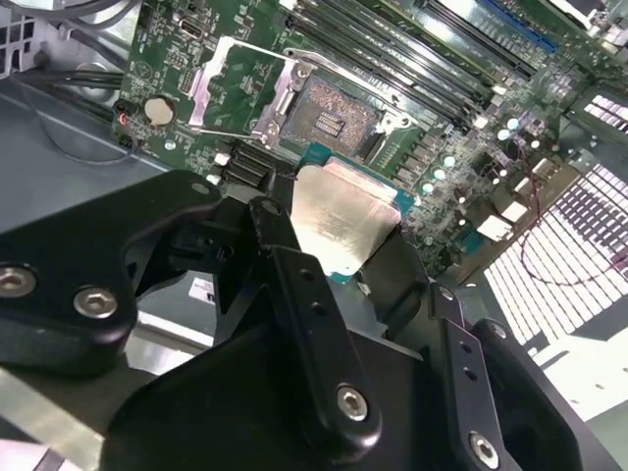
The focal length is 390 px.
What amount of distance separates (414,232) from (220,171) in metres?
0.171

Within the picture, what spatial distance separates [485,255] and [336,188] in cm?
22.7

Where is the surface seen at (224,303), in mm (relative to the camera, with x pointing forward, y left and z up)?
(103, 23, -19)

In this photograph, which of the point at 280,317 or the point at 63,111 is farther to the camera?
the point at 63,111

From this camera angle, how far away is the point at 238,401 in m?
0.061

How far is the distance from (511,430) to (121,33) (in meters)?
0.313

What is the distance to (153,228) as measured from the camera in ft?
0.270

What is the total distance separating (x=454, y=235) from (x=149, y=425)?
32.4 cm

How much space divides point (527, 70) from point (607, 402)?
0.500 meters

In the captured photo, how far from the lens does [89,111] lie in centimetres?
30.0

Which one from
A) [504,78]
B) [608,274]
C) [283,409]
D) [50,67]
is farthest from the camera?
[50,67]

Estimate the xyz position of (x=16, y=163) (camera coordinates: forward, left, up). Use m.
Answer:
(0.236, 0.181, 0.043)

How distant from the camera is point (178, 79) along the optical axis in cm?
27.1

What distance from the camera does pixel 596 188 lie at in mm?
252

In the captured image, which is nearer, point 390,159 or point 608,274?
point 608,274

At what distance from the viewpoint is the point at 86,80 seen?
0.920ft

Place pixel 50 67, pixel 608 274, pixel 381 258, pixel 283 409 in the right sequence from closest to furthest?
1. pixel 283 409
2. pixel 381 258
3. pixel 608 274
4. pixel 50 67

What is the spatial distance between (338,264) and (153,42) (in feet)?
0.679

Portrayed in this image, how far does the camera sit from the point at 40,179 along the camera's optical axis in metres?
0.237

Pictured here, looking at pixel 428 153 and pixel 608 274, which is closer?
pixel 608 274

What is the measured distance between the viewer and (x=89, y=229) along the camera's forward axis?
72 millimetres

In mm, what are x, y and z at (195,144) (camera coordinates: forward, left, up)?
(298, 89, 68)

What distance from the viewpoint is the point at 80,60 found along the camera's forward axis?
0.924 ft
